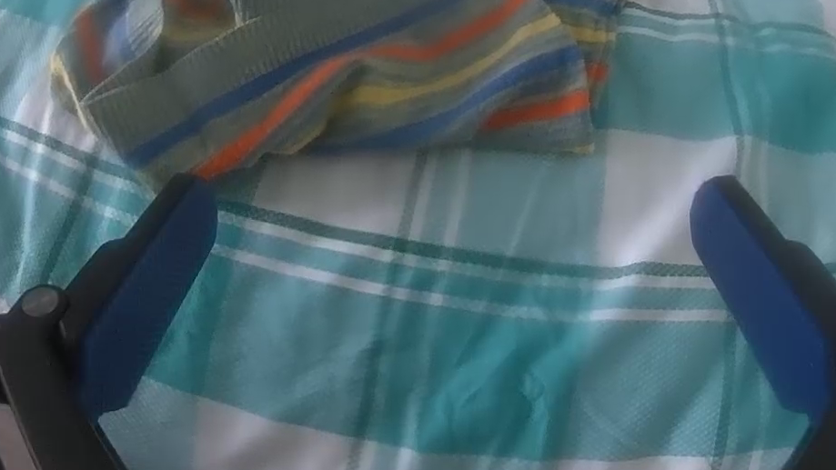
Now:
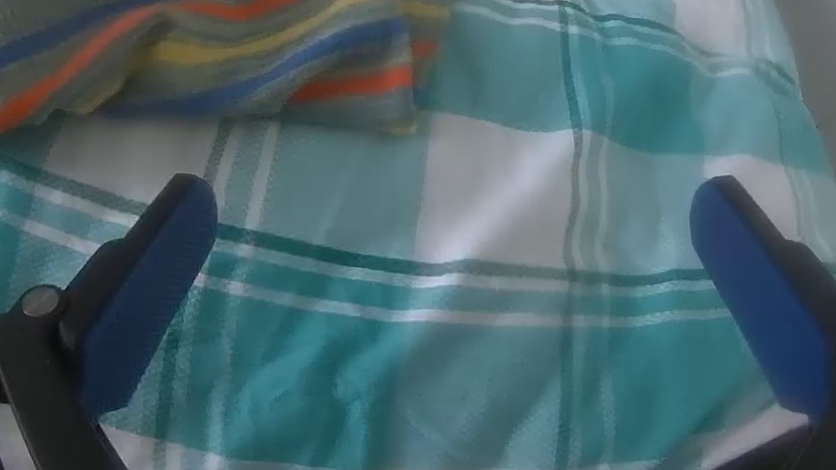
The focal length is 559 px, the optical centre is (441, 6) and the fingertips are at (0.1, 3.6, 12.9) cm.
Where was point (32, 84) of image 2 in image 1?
[241, 132]
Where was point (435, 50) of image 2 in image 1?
[606, 72]
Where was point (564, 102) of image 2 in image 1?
[725, 110]
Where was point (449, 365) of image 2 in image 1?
[624, 360]
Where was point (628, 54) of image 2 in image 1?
[780, 59]
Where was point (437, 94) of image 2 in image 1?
[610, 113]
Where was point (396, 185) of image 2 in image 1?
[577, 199]
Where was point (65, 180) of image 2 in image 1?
[275, 214]
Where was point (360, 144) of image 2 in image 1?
[544, 164]
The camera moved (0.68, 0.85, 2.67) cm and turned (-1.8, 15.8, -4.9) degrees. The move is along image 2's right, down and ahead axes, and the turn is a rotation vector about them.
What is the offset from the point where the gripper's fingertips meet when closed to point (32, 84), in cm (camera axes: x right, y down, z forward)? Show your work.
Match in image 1: (241, 132)
Lens distortion: too large to triangulate
Estimated depth: about 17.9 cm
Right of the camera: about -16.5 cm
Down from the camera: about 3.1 cm
Offset = (right, down, depth) - fingertips = (-16.5, 3.1, 17.9) - (0.1, 3.6, 12.9) = (-16.6, -0.5, 5.0) cm
Between the fingers? no
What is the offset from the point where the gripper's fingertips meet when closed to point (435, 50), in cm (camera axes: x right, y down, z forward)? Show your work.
Match in image 1: (606, 72)
Lens distortion: small
Without the rotation = (606, 72) rotated by (1.8, -15.8, 4.9) degrees = (442, 59)
Disparity in y = 59 - 50 = 9 px, too small to triangulate
Estimated depth: about 29.0 cm
Right of the camera = (x - centre x) * depth / focal length = (435 - 441) * 29.0 / 559 = -0.3 cm
Down from the camera = (y - centre y) * depth / focal length = (50 - 6) * 29.0 / 559 = 2.3 cm
Offset = (right, down, depth) - fingertips = (-0.3, 2.3, 29.0) - (0.1, 3.6, 12.9) = (-0.4, -1.3, 16.1) cm
Between the fingers? no
